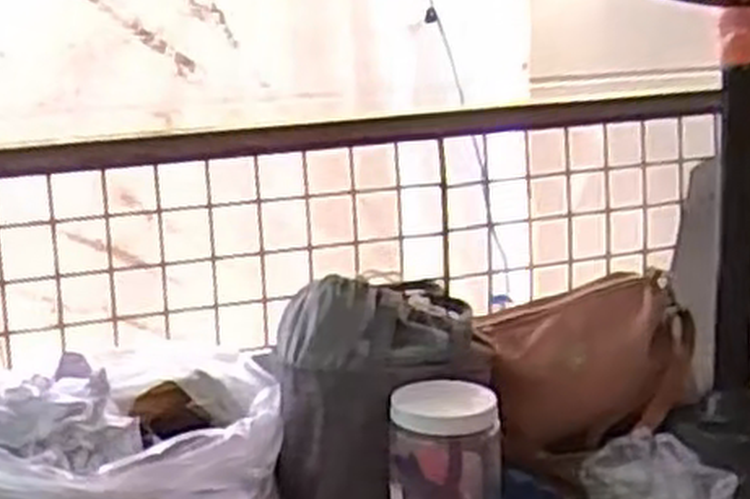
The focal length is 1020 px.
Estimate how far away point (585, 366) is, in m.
1.06
